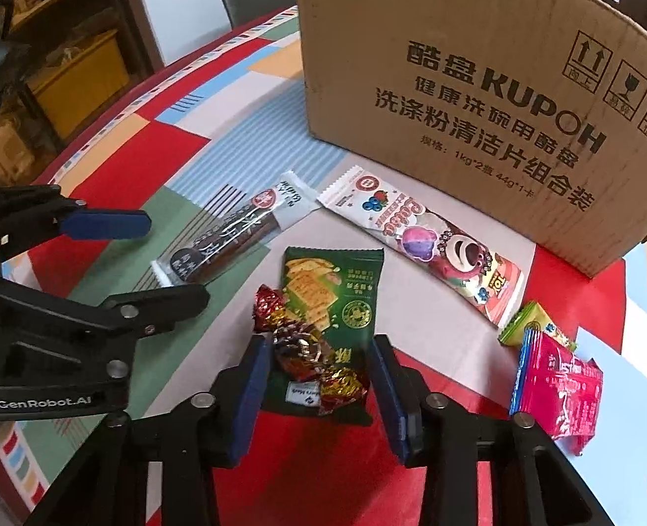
**In this picture, how far from the camera is the cardboard box at (488, 84)?
A) 2.3 cm
B) 4.9 cm
C) 10.5 cm**
C

**In this picture, how far from the camera is point (195, 196)?
A) 4.8 cm
B) 9.7 cm
C) 19.3 cm**
C

**In this picture, how far from the camera is the small green sachet at (537, 321)?
A) 13.0 cm
B) 61.7 cm
C) 28.3 cm**
A

**In this picture, how far from the camera is the long pink wafer packet at (433, 242)?
A) 15.4 cm
B) 8.2 cm**
A

**In this picture, how far from the camera is the foil-wrapped candies at (315, 361)?
A) 7.2 cm
B) 19.6 cm
C) 32.3 cm
D) 11.9 cm**
D

**In this picture, how far from the camera is point (302, 486)?
A) 11.1 cm
B) 5.9 cm
C) 20.7 cm**
A

**depth of the patchwork tablecloth at (127, 168)
A) 33.0 cm
B) 21.6 cm**
B

**Can you estimate how far the small green sachet at (537, 321) is from the foil-wrapped candies at (315, 361)?
A) 11.7 cm
B) 7.3 cm**
A

